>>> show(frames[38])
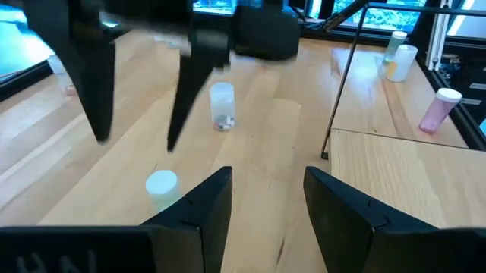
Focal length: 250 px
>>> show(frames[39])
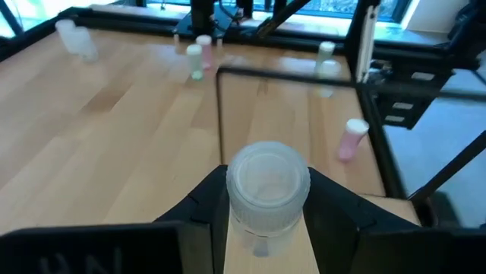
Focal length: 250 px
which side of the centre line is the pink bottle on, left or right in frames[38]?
Right
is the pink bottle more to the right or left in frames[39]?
Right
